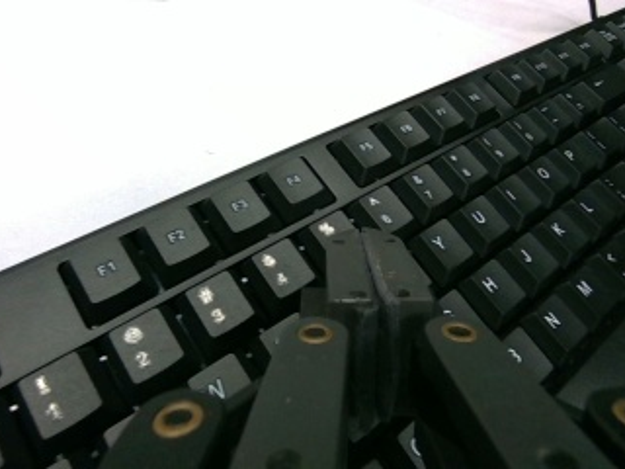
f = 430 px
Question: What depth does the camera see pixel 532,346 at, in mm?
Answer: about 117 mm

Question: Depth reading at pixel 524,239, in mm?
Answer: about 135 mm

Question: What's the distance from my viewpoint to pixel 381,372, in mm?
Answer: about 78 mm

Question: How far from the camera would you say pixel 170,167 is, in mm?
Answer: about 151 mm

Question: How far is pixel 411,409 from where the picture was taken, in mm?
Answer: about 76 mm

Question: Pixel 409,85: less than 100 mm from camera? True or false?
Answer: false

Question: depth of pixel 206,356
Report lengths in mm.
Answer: about 104 mm

